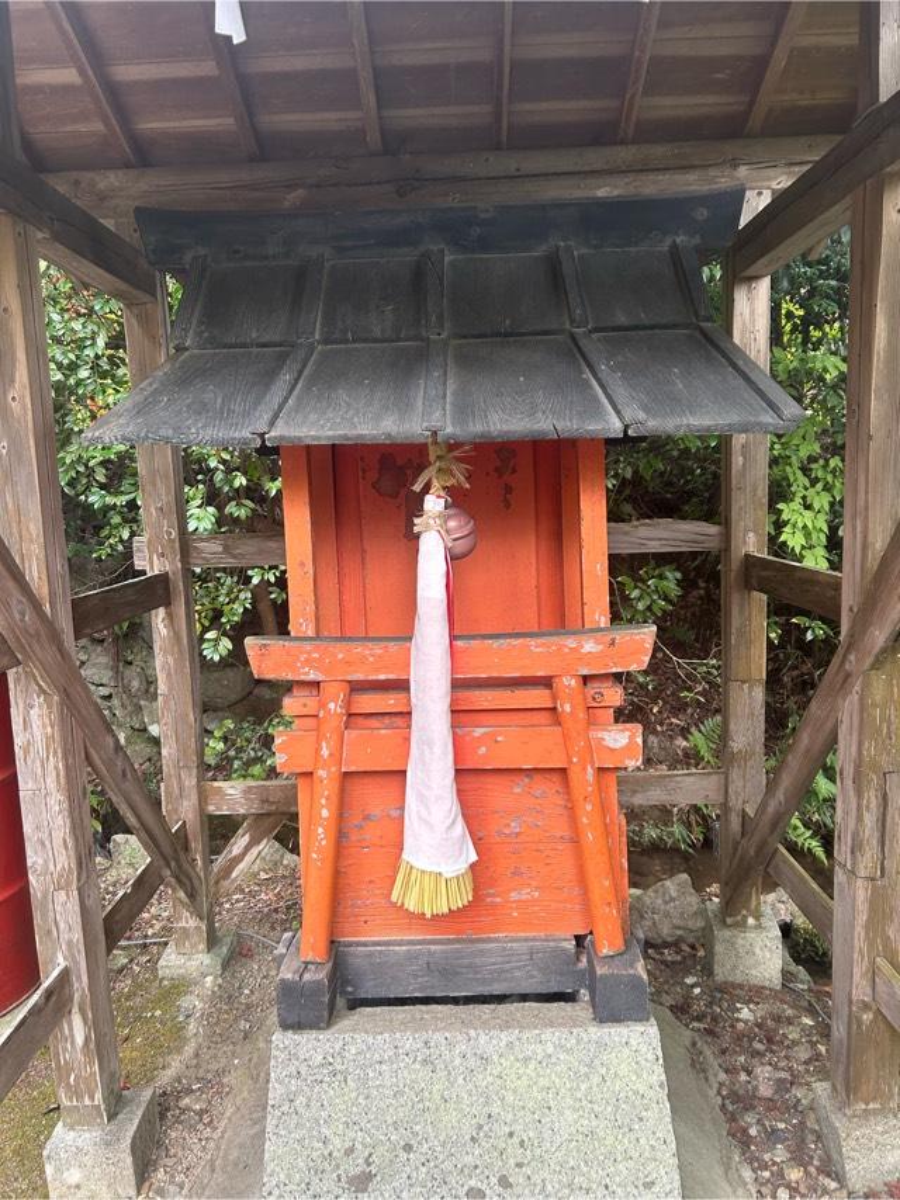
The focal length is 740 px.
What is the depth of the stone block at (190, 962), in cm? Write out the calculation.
Opposite edges: (158, 964), (232, 953)
Actual size ≈ 33.3 cm
Apparent size = sqrt((232 - 158)^2 + (964 - 953)^2) = 75 px
Depth = focal length * actual size / apparent size = 740 * 33.3 / 75 = 328.6 cm
